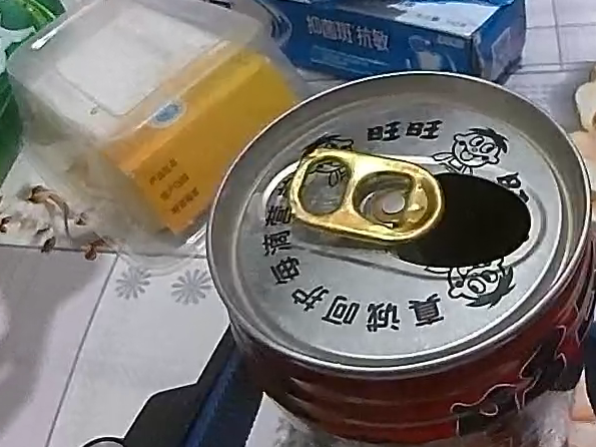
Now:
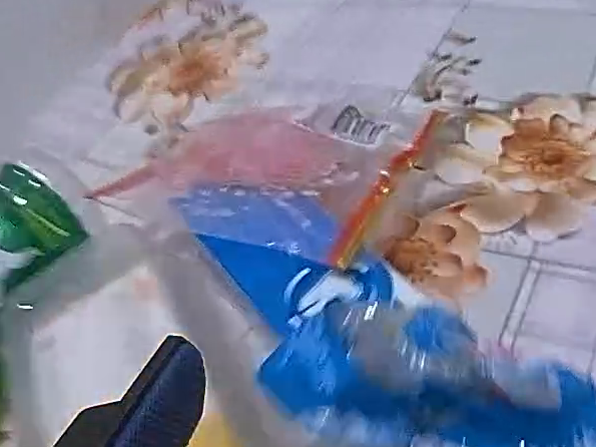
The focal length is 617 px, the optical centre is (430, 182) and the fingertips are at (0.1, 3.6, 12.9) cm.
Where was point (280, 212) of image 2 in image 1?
out of view
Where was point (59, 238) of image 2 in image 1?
[50, 18]
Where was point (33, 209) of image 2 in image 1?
out of view
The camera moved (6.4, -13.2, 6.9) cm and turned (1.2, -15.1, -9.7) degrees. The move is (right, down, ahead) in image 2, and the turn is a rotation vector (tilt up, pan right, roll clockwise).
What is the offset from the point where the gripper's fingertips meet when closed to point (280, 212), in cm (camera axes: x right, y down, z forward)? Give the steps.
Match in image 1: out of view, so can't triangulate
Depth by eye ≈ 23.7 cm
Right of the camera = (x − centre x) × depth ÷ focal length = (280 − 430) × 23.7 ÷ 617 = -5.8 cm
Down from the camera = (y − centre y) × depth ÷ focal length = (212 − 182) × 23.7 ÷ 617 = 1.2 cm
From the fingertips = (right, down, depth) − fingertips = (-5.8, 1.2, 23.7) − (0.1, 3.6, 12.9) = (-5.9, -2.4, 10.8) cm
Between the fingers? no
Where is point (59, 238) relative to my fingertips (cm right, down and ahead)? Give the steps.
Match in image 1: (50, 18)
Lens distortion: too large to triangulate
Depth by eye ≈ 24.4 cm
Right of the camera ≈ -16.9 cm
Down from the camera ≈ 2.5 cm
From the fingertips = (right, down, depth) − fingertips = (-16.9, 2.5, 24.4) − (0.1, 3.6, 12.9) = (-17.0, -1.1, 11.5) cm
Between the fingers? no
